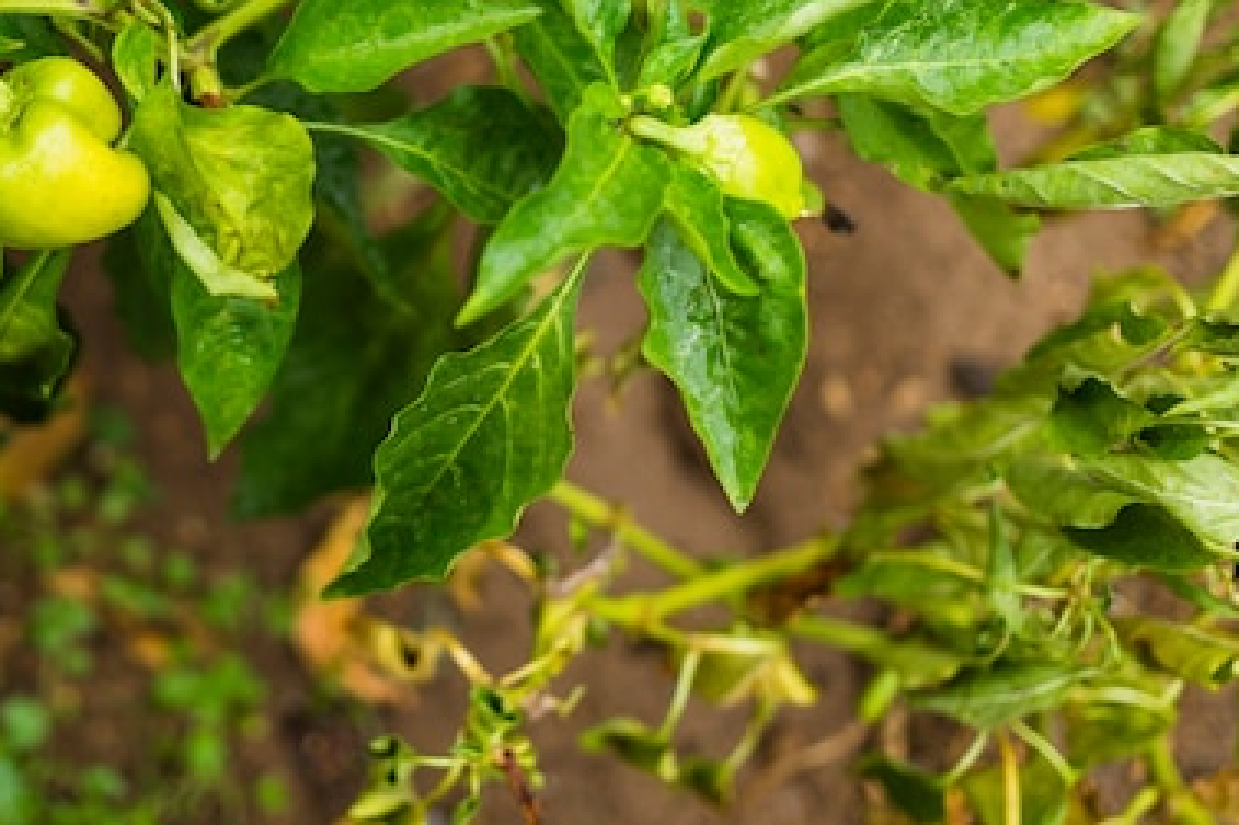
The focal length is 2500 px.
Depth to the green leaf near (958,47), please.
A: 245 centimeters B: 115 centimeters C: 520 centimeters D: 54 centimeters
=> D: 54 centimeters
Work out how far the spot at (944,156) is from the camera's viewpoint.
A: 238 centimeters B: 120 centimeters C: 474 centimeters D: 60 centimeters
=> D: 60 centimeters
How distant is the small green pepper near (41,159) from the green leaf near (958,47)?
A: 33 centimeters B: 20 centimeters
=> B: 20 centimeters
